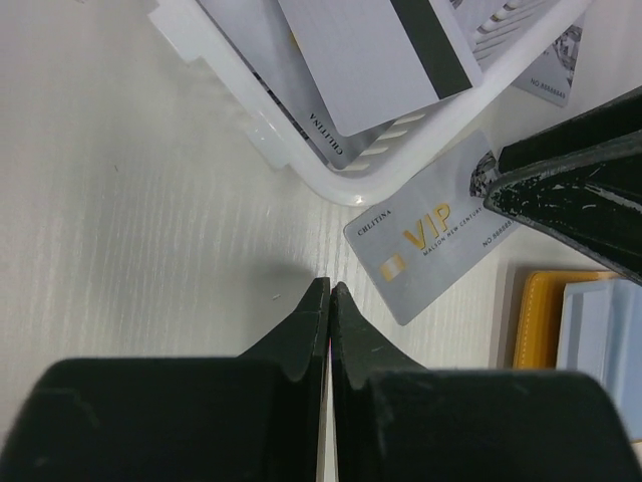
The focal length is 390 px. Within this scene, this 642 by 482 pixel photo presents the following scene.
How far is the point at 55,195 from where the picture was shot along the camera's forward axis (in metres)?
0.124

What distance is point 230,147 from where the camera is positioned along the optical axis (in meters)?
0.142

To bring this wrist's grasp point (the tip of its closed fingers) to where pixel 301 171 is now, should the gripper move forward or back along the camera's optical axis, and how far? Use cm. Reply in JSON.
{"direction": "back", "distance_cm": 3.8}

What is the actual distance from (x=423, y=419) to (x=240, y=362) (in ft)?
0.053

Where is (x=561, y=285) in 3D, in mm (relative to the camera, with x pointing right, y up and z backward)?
(118, -22, -195)

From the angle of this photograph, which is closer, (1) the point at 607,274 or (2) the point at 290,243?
(2) the point at 290,243

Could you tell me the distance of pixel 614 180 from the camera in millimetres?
132

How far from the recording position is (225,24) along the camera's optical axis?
13.1cm

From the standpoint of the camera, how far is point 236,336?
14.8 cm

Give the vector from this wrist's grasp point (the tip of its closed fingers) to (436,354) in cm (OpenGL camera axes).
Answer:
(5.1, -3.4, -3.4)

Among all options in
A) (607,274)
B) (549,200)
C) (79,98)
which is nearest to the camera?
(79,98)

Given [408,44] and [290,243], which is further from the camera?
[290,243]

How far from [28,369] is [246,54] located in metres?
0.125

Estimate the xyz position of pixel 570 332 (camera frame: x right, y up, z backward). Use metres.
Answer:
(0.121, -0.045, -0.192)

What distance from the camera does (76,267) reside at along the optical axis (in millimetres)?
127

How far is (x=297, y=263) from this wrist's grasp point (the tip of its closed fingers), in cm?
1.7

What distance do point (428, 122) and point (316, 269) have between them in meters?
0.070

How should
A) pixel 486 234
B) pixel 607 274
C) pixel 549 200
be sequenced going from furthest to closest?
pixel 607 274 → pixel 486 234 → pixel 549 200

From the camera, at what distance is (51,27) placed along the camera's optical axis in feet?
0.393

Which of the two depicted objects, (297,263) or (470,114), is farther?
(297,263)

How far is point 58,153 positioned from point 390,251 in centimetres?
12.6

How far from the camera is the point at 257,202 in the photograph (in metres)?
0.147

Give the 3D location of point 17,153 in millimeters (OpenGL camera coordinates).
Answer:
(-95, 27, -119)

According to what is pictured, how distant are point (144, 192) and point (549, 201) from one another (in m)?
0.147

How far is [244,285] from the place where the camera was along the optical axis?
148 millimetres

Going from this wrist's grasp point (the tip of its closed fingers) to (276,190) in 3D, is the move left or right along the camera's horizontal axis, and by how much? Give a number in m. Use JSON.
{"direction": "left", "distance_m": 0.020}

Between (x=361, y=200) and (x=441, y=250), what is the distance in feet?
0.252
